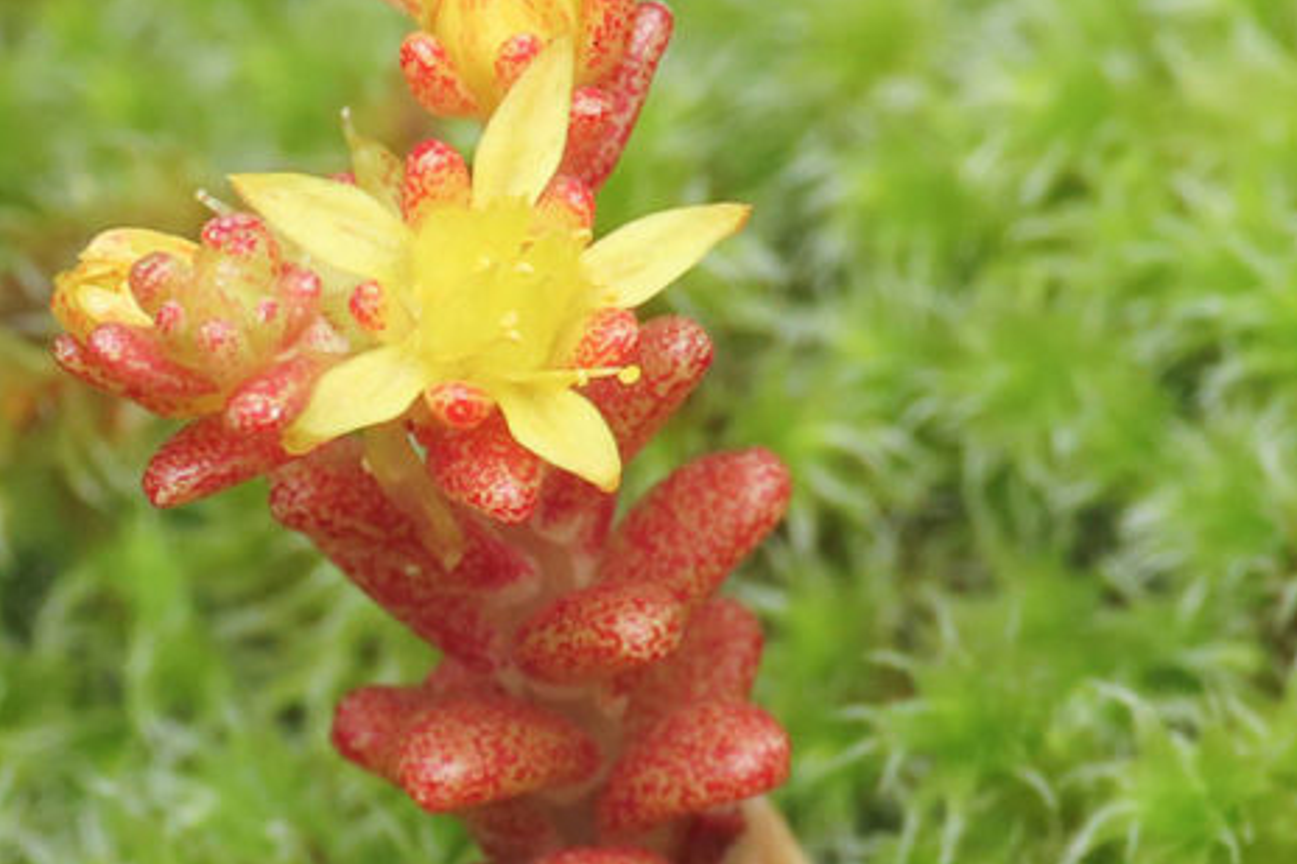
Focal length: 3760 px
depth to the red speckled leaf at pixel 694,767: 0.12 m
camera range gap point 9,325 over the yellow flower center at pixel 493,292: 0.04 m
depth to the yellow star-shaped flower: 0.11 m
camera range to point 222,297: 0.11 m
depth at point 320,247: 0.11 m
